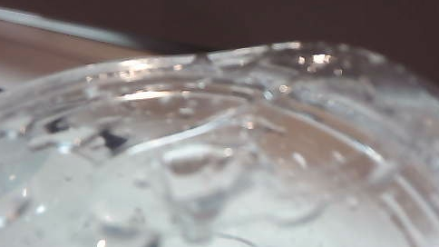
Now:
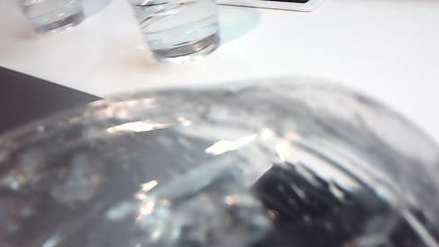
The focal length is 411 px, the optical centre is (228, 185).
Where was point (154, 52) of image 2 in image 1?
out of view
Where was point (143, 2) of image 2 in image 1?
out of view
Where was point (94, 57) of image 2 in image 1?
out of view
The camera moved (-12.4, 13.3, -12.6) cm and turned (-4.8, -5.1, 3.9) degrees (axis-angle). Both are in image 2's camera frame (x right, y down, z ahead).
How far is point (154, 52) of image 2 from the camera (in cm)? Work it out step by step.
Match in image 1: out of view, so can't triangulate
Estimated depth ≈ 35.6 cm
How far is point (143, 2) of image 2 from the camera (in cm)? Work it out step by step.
Match in image 1: out of view, so can't triangulate
Estimated depth ≈ 32.3 cm
